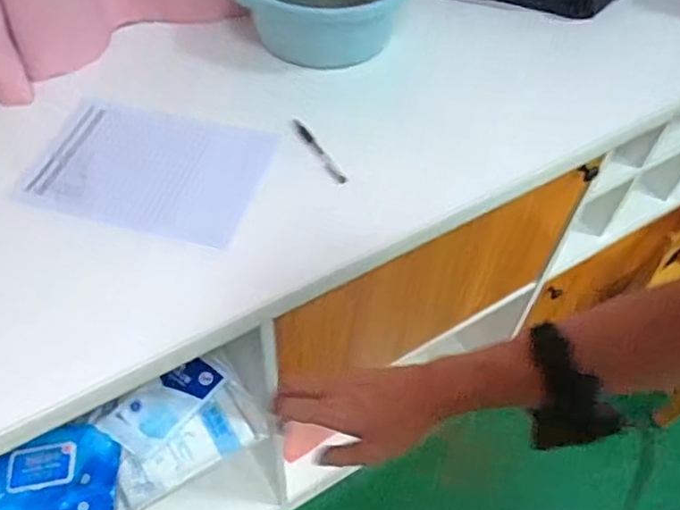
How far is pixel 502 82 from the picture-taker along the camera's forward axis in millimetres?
1167

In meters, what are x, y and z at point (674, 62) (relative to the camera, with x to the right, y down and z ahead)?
(0.627, -0.360, 1.170)

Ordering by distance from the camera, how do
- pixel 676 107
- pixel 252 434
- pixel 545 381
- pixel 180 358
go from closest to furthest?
pixel 545 381, pixel 180 358, pixel 252 434, pixel 676 107

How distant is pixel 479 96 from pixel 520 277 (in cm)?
37.5

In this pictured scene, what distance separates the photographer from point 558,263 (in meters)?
1.334

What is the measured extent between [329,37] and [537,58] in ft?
1.517

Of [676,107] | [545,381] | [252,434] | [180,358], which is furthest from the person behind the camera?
[676,107]

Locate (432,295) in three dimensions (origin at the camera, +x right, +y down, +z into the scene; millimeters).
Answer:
(195, 86, 1272)

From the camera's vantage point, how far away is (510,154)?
50.46 inches

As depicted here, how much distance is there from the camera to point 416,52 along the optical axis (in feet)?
3.475

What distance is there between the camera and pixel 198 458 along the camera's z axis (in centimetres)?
92.0

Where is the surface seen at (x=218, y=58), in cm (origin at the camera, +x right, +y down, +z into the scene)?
(-20.0, -32.2, 98.9)

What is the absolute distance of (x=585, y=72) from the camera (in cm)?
118.3

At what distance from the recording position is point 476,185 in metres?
1.315

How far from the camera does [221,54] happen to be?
0.985 metres

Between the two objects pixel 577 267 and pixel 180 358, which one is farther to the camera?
pixel 577 267

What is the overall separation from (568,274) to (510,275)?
0.152m

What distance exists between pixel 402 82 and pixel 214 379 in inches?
24.34

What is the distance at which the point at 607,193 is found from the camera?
3.892 feet

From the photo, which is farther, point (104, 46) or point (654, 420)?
point (104, 46)

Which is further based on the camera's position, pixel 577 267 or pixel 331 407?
pixel 577 267

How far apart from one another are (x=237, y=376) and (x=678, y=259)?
121.4 centimetres

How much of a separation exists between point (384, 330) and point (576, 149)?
21.67 inches
